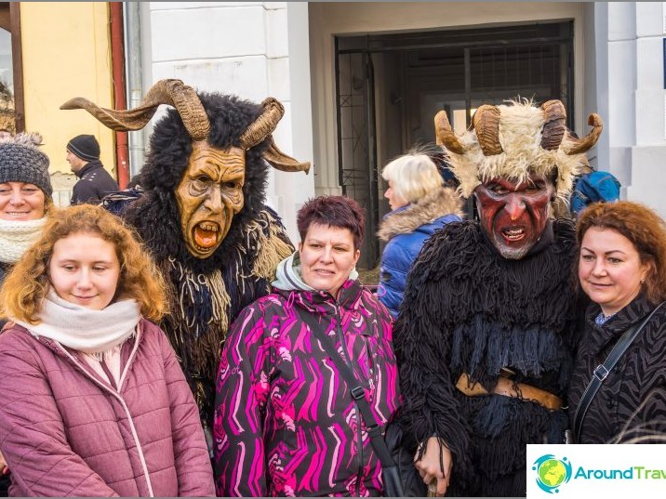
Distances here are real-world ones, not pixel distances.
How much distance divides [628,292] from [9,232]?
2181mm

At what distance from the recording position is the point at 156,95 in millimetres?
3076

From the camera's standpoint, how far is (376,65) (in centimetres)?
1110

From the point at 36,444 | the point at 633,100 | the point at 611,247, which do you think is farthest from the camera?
the point at 633,100

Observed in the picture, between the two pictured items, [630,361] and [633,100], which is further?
[633,100]

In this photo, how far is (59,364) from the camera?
7.86 feet

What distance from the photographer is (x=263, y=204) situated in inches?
126

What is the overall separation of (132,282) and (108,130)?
5.36 meters

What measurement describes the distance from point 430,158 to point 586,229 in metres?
1.91

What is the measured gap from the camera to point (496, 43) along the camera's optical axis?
894cm

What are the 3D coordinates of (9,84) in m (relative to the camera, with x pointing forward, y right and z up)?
(7.93, -3.16, 1.62)

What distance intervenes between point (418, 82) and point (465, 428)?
40.6ft

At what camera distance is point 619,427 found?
260 centimetres

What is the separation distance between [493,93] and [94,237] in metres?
10.8

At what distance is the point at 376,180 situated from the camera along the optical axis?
10000mm

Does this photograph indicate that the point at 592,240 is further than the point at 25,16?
No

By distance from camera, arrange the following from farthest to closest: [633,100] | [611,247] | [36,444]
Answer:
[633,100]
[611,247]
[36,444]

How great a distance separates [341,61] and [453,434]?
7.45m

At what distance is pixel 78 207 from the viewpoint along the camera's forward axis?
2634 mm

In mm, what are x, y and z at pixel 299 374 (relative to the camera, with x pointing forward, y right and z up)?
(2706, -110, -413)

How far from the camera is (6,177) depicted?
308 centimetres

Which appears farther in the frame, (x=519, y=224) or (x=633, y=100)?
(x=633, y=100)

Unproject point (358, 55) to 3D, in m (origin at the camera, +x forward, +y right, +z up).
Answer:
(10.00, 0.31, 2.38)
